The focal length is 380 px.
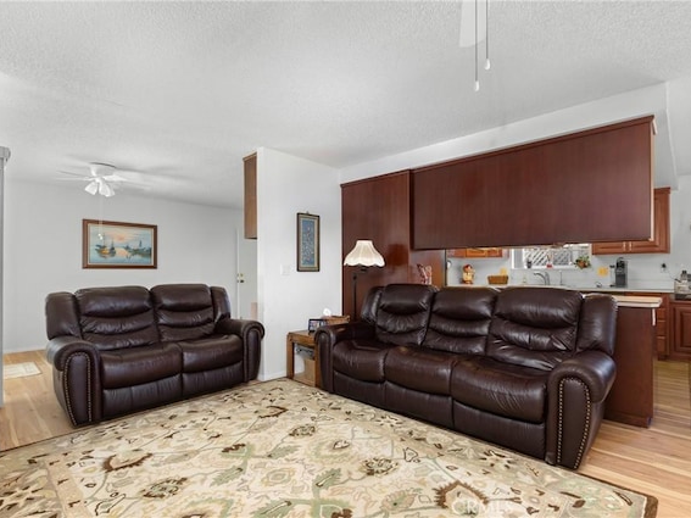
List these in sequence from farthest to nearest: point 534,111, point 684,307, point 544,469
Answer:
1. point 684,307
2. point 534,111
3. point 544,469

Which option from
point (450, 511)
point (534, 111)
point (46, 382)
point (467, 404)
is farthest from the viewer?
point (46, 382)

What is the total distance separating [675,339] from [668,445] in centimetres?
316

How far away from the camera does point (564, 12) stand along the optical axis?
79.0 inches

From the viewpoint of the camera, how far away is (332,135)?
389cm

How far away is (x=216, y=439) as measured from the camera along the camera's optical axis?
2588 mm

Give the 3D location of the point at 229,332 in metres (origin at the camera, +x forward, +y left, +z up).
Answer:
(3.93, 1.21, -0.76)

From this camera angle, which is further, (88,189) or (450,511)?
(88,189)

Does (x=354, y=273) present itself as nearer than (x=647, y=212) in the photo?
No

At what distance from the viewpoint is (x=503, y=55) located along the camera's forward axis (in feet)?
7.93

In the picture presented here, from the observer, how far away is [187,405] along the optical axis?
3291 millimetres

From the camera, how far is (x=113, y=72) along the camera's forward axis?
264cm

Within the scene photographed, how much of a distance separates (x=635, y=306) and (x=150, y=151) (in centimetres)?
507

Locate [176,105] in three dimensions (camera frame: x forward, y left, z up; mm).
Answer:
(3186, 1433, 1300)

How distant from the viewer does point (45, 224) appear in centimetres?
583

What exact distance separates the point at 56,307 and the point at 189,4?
2833 mm

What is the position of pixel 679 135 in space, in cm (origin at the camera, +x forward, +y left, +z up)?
(384, -344, 127)

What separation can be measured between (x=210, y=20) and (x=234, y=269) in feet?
21.2

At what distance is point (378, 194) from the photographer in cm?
474

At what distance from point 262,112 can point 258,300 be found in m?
1.98

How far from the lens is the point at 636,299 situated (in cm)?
295

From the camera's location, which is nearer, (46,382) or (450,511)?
(450,511)

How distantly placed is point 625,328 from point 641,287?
317 centimetres
